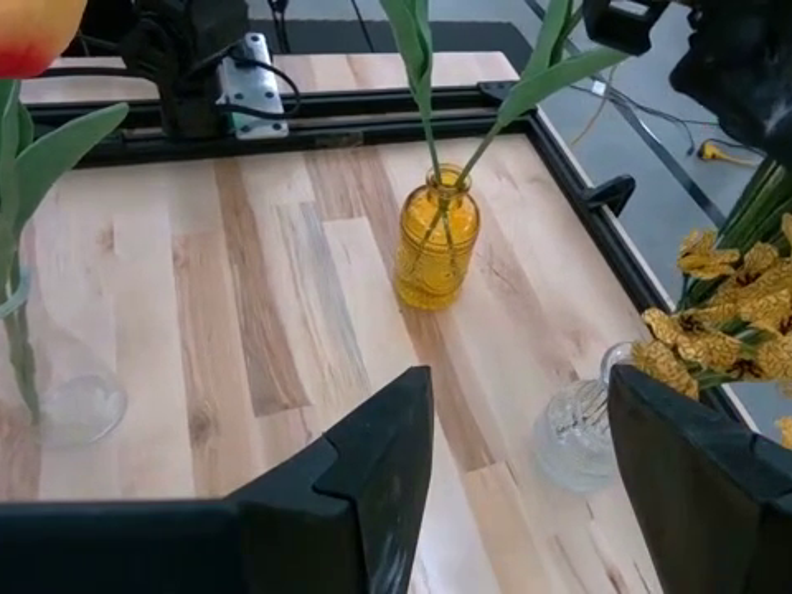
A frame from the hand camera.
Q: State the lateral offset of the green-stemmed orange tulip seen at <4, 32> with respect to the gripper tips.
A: Left by 14.0 cm.
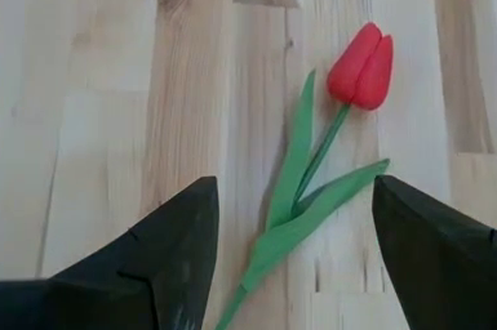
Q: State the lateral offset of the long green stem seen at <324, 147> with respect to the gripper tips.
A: Right by 2.6 cm.
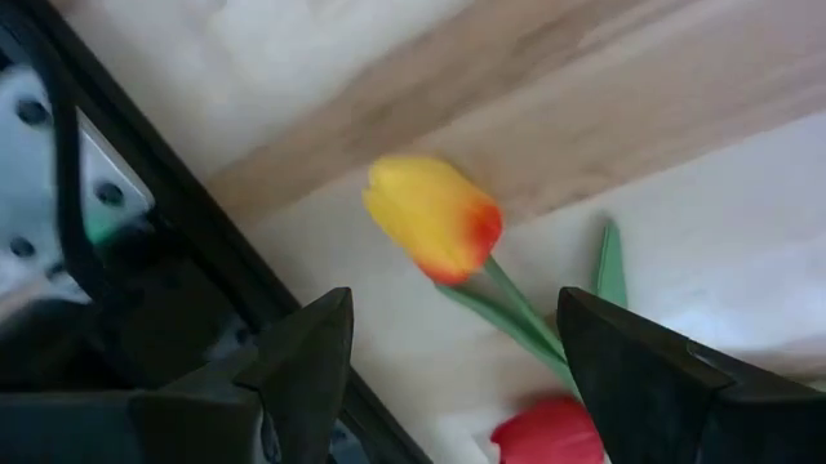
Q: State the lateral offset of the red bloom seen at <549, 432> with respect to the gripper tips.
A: Right by 4.7 cm.
